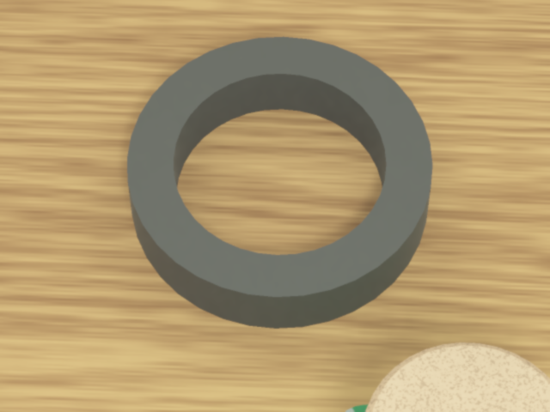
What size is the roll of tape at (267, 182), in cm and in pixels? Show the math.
Actual size ≈ 10.7 cm
Opposite edges: (128, 182), (430, 182)
Apparent size = 430 - 128 = 302 px
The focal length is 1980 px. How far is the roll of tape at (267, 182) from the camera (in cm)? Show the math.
Depth = focal length × actual size / apparent size = 1980 × 10.7 / 302 = 70.2 cm
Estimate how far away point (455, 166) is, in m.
0.732
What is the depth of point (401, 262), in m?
0.700
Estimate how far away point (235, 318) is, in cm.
69.7
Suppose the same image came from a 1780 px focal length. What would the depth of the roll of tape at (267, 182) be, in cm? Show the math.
Depth = focal length × actual size / apparent size = 1780 × 10.7 / 302 = 63.1 cm
